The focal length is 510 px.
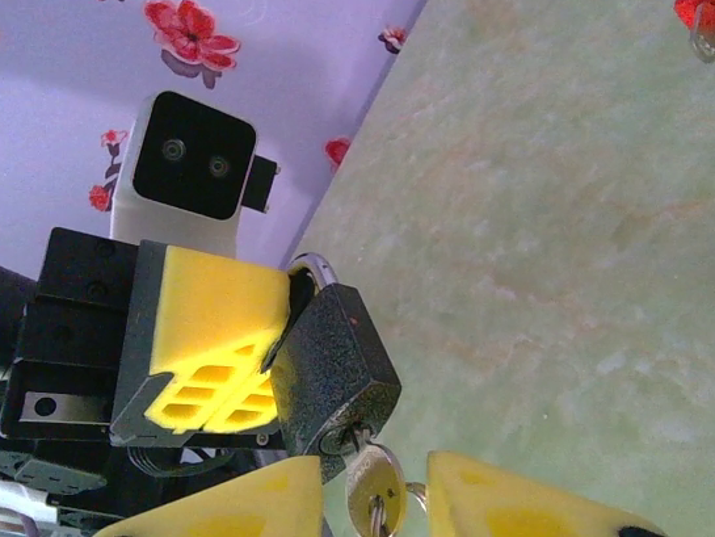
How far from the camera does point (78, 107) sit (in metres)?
0.615

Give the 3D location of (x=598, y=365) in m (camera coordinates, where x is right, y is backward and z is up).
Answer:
(0.107, -0.223, -0.043)

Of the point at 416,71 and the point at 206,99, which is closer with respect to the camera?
the point at 416,71

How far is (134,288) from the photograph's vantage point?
0.160 metres

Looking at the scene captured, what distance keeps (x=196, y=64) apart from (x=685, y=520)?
66.9cm

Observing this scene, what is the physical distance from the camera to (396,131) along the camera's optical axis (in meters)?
0.539

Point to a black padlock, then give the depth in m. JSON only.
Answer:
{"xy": [335, 369], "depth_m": 0.099}

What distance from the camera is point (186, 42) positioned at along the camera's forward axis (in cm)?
64.0

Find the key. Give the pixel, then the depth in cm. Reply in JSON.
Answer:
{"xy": [370, 485], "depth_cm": 8.9}

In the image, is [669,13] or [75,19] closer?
[669,13]

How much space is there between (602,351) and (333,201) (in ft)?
1.391

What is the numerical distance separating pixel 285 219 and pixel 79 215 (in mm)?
263

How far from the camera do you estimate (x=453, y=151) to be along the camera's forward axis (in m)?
0.418

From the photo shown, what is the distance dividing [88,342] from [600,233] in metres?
0.232

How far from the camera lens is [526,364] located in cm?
25.8

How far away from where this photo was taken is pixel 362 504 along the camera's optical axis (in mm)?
90

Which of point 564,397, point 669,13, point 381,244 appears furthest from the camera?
point 381,244

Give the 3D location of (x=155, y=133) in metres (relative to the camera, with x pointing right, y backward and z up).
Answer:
(-0.073, -0.186, 0.049)

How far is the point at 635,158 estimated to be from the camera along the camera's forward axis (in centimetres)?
25.7
